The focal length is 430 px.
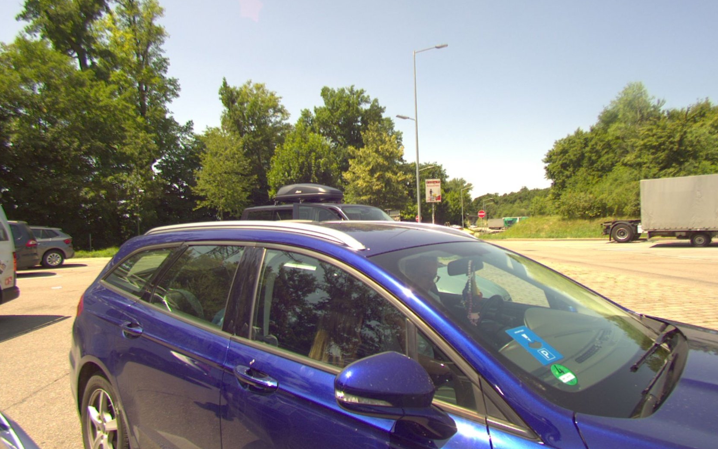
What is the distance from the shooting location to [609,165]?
146 feet

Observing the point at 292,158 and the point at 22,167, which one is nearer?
the point at 22,167

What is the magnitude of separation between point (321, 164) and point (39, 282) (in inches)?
967

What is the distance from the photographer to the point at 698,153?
35040 mm

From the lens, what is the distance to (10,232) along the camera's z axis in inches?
278

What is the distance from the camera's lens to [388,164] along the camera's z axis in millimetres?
24439

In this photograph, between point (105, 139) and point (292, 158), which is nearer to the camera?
point (105, 139)

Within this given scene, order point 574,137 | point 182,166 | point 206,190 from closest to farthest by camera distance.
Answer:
1. point 206,190
2. point 182,166
3. point 574,137

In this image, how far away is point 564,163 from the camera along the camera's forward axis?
46.9m

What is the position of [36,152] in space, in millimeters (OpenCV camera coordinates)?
(-19241, -4200, 25229)

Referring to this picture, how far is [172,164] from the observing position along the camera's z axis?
38.8 m

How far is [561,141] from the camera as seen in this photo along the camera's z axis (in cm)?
5034

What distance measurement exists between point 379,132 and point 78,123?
20943 mm

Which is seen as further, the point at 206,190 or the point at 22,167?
the point at 206,190

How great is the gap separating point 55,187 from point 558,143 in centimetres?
4993

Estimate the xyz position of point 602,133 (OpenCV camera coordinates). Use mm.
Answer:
(27659, -10063, 49142)

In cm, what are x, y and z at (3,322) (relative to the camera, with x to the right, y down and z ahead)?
(-563, 151, 673)

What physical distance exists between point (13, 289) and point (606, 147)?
54.0 metres

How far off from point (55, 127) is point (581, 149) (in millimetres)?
46778

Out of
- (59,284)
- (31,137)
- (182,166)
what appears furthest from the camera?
(182,166)

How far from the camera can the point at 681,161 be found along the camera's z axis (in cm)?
3557

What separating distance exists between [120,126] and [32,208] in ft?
25.5

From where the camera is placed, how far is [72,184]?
80.3ft
